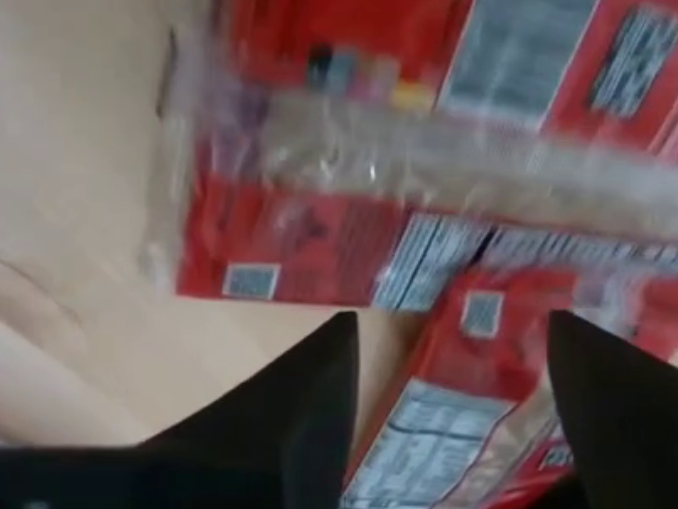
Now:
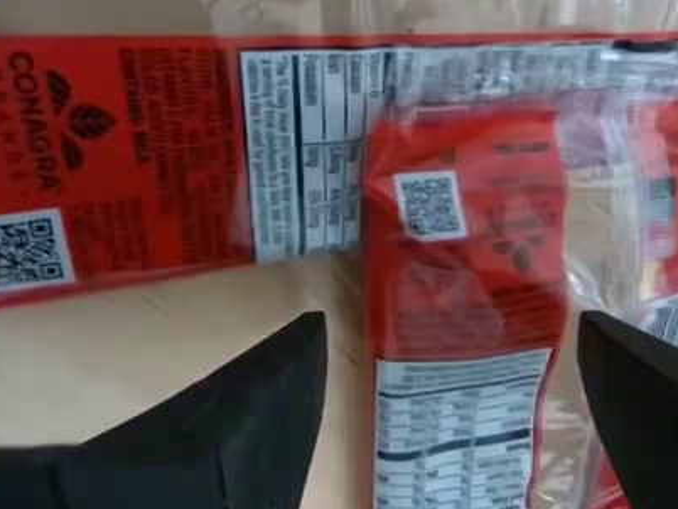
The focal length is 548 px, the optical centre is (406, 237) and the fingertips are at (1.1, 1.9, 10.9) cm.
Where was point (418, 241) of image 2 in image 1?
[466, 330]
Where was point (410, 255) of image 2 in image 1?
[456, 328]
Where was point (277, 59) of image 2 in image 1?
[430, 220]
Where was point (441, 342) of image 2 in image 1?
[453, 380]
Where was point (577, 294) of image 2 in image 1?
[544, 380]
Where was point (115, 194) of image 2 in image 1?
[312, 266]
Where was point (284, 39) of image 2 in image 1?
[438, 211]
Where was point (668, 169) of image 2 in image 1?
[638, 320]
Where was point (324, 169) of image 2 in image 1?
[429, 275]
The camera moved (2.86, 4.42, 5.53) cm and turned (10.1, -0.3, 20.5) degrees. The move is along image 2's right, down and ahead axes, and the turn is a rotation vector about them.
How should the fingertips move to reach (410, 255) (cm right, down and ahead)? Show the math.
Same point in image 1: (456, 328)
Lens distortion: small
Without the rotation = (456, 328) rotated by (-10.1, 0.3, -20.5) degrees = (509, 404)
Shift in y = 404 - 255 = 149 px
Pixels from centre = 404 - 237 = 167 px
Depth = (focal length * move down - pixels from centre * move ahead) / shift = (548 * 4.42 - 167 * 5.53) / 149 = (2422.16 - 923.51) / 149 = 1498.65 / 149 = 10.1 cm
Right of the camera = (x - centre x) * depth / focal length = (410 - 406) * 10.1 / 548 = 0.1 cm
Down from the camera = (y - centre y) * depth / focal length = (255 - 237) * 10.1 / 548 = 0.3 cm
Offset = (right, down, depth) - fingertips = (0.1, 0.3, 10.1) - (1.1, 1.9, 10.9) = (-1.0, -1.6, -0.8) cm
Is that point where the fingertips would close? maybe
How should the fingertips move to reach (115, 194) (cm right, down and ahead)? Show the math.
Same point in image 1: (312, 266)
Lens distortion: small
Without the rotation = (312, 266) rotated by (-10.1, 0.3, -20.5) degrees = (346, 395)
Shift in x = 346 - 115 = 231 px
Pixels from centre = 346 - 406 = -60 px
Depth = (focal length * move right - pixels from centre * move ahead) / shift = (548 * 2.86 - (-60) * 5.53) / 231 = (1567.28 - (-331.8)) / 231 = 1899.08 / 231 = 8.2 cm
Right of the camera = (x - centre x) * depth / focal length = (115 - 406) * 8.2 / 548 = -4.4 cm
Down from the camera = (y - centre y) * depth / focal length = (194 - 237) * 8.2 / 548 = -0.6 cm
Offset = (right, down, depth) - fingertips = (-4.4, -0.6, 8.2) - (1.1, 1.9, 10.9) = (-5.5, -2.5, -2.7) cm
Is that point where the fingertips would close? no
